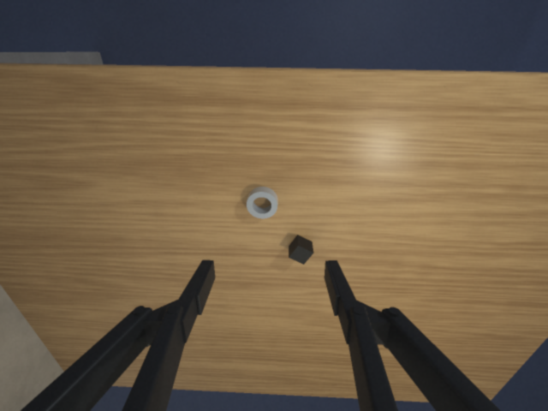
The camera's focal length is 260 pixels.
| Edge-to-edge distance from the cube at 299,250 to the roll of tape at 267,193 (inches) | 3 |
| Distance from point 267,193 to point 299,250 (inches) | 5 |
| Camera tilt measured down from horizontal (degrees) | 59 |
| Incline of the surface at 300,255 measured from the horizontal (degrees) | 0 |
